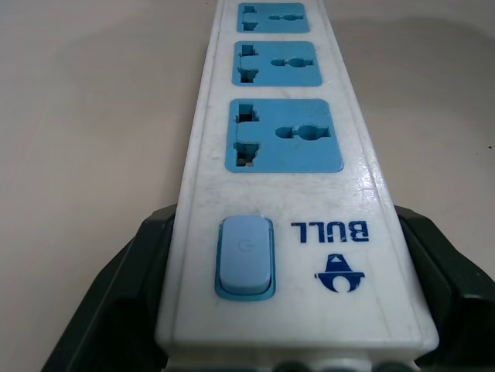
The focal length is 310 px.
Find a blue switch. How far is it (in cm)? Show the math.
Position in the image: (244, 278)
Endpoints: (245, 215), (245, 300)
Size in pixels = 300 − 215 = 85 px
Actual size ≈ 1.8 cm
Depth = focal length × actual size / size in pixels = 310 × 1.8 / 85 = 6.6 cm
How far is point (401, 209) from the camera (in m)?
0.079
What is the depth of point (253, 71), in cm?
11.1
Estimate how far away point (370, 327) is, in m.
0.060
